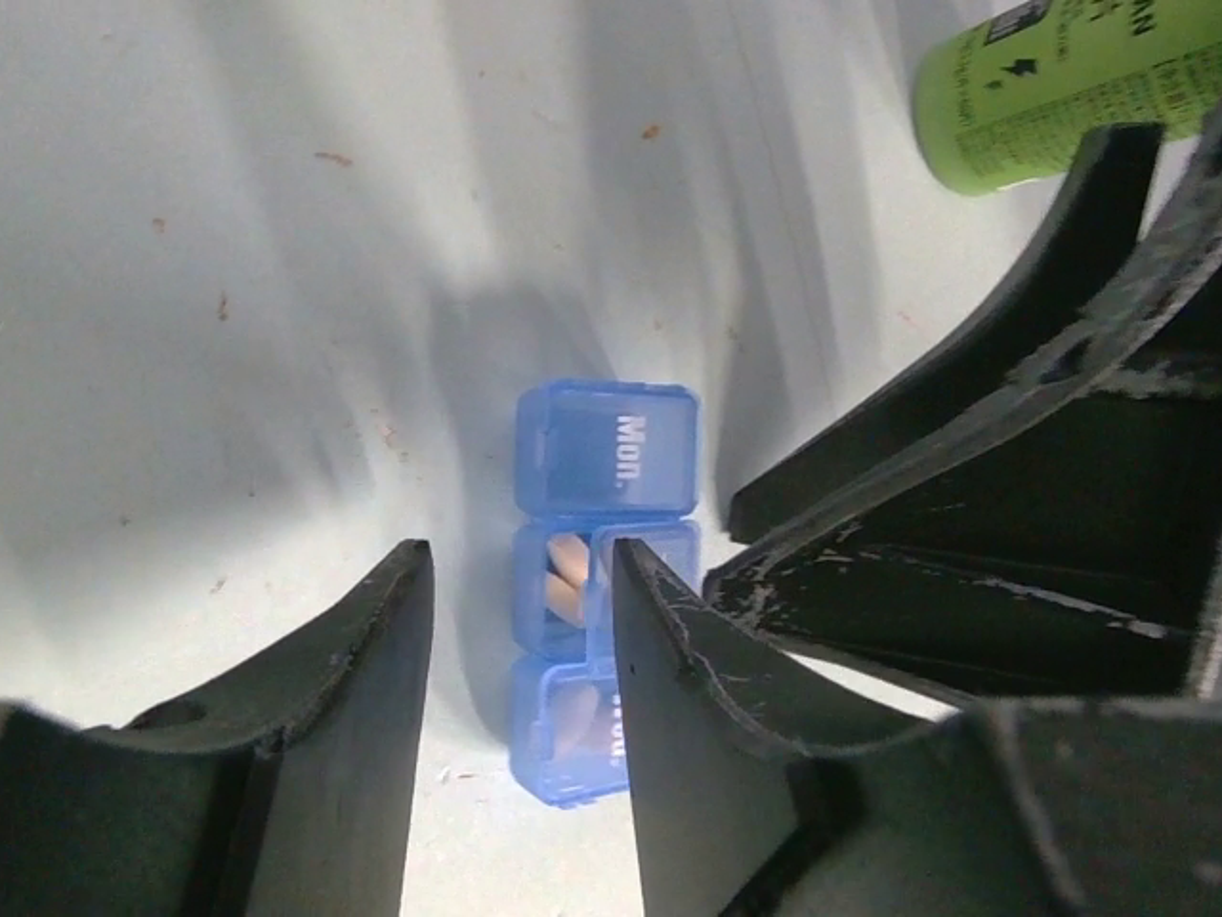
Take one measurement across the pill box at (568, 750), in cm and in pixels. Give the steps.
True size: about 2.8 cm
Edge pixels: (568, 665), (568, 807)
Size in the image = 807 - 665 = 142 px
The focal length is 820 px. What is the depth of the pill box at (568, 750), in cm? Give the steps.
Distance = focal length * true size / size in the image = 820 * 2.8 / 142 = 16.2 cm
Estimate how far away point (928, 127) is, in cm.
24.8
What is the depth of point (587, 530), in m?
0.166
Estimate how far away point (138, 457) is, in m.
0.143
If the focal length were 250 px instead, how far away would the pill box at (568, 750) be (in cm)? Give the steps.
Distance = focal length * true size / size in the image = 250 * 2.8 / 142 = 4.9 cm
